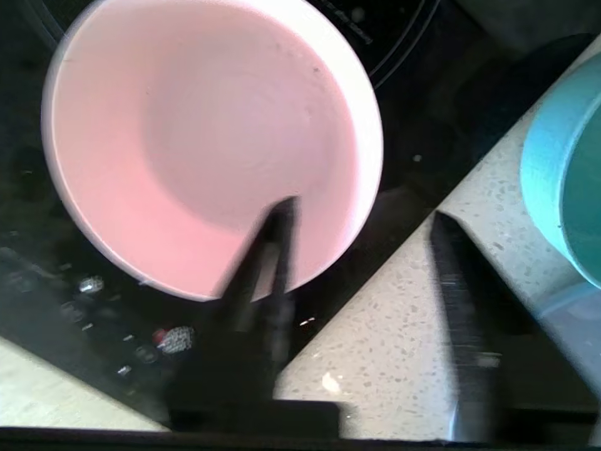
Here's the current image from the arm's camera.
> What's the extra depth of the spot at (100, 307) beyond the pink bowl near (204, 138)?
4.2 centimeters more distance.
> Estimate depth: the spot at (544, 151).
16.5 centimeters from the camera.
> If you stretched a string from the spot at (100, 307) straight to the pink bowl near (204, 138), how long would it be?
Looks like 12.1 centimeters.
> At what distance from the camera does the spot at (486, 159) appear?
It's roughly 20.6 centimeters from the lens.
